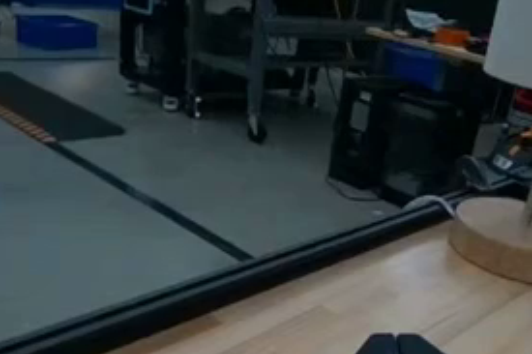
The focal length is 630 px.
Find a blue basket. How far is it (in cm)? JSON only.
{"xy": [57, 31], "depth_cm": 477.5}
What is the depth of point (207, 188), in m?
2.957
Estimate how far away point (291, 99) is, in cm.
483.4
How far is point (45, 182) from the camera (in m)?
2.730
